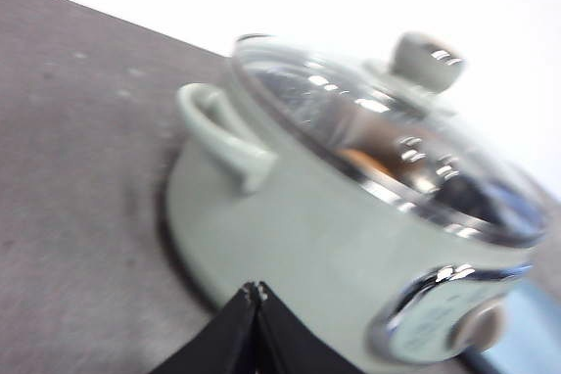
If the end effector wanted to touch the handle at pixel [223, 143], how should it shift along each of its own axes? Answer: Left: 0.6 in, up: 1.0 in and forward: 4.0 in
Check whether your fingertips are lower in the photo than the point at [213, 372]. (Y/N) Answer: N
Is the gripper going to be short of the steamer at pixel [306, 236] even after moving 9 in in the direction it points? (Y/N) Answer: N
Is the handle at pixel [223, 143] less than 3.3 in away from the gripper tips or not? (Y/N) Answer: N
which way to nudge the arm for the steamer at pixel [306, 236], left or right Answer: Right
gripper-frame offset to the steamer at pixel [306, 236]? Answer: Right: 1.1 in, down: 0.9 in and forward: 3.7 in
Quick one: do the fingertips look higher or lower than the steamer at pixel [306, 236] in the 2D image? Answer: Lower
